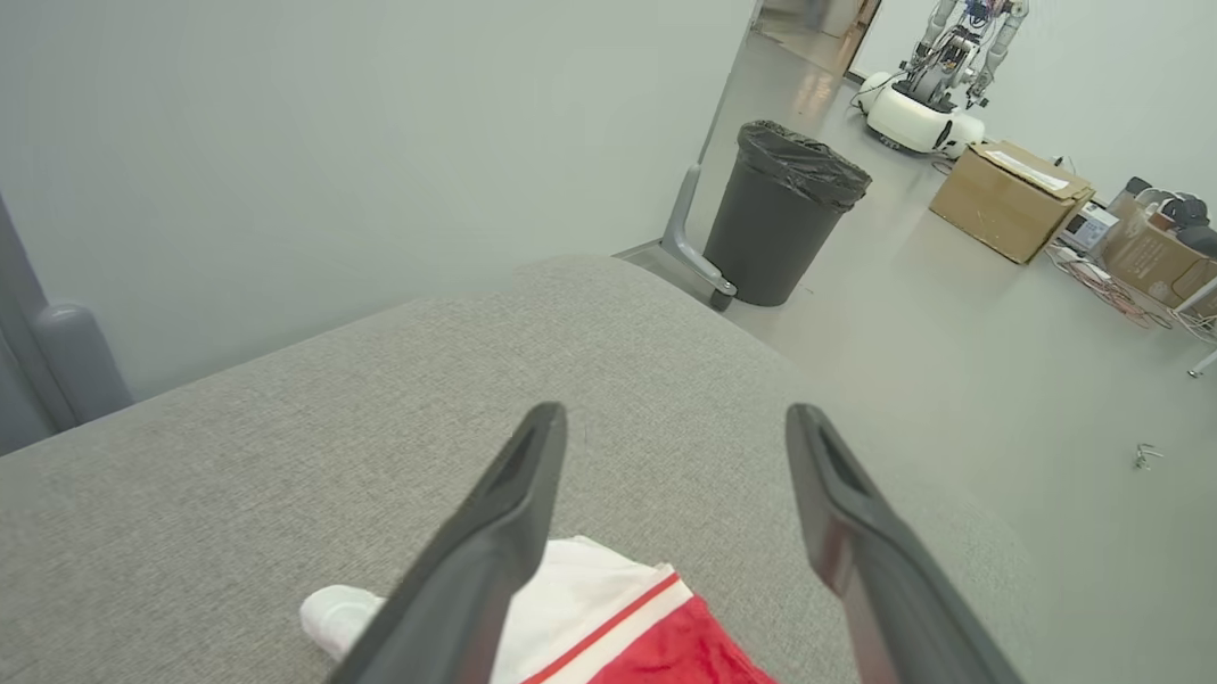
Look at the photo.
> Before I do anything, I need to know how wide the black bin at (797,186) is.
23.6cm.
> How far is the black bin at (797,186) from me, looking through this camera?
108.0cm.
